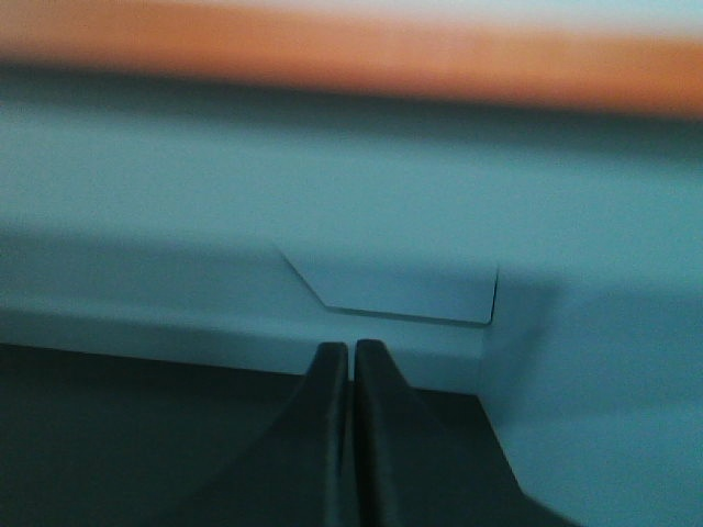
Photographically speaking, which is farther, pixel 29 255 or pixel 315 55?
pixel 29 255

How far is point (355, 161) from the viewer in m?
0.245

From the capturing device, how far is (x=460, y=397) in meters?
0.888

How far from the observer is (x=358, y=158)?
24.5 cm

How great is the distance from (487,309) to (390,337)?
0.530ft

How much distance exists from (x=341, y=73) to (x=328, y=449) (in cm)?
16.6

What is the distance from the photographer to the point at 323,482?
0.069 m

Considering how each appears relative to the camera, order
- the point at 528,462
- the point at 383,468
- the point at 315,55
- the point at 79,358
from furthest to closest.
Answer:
the point at 79,358 > the point at 528,462 > the point at 315,55 > the point at 383,468

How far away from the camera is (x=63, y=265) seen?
0.898 metres

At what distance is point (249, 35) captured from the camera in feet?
0.688

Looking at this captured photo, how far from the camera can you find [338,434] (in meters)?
0.087

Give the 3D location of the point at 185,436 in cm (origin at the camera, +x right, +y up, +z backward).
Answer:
(-20.8, -23.2, -66.8)

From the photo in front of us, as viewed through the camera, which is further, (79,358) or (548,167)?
(79,358)

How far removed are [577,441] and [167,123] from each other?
0.503 meters

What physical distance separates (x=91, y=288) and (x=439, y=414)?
0.595 metres

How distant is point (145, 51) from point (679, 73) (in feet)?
0.656

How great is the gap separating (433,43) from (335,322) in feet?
2.366

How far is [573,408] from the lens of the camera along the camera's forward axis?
565 millimetres

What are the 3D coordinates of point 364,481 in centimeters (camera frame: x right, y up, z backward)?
(0.2, -4.5, -10.4)

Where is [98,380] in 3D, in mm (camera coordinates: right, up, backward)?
(-377, -197, -806)

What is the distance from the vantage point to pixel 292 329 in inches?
35.46

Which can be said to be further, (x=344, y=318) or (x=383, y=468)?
(x=344, y=318)

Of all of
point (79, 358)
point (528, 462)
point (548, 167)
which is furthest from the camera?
point (79, 358)
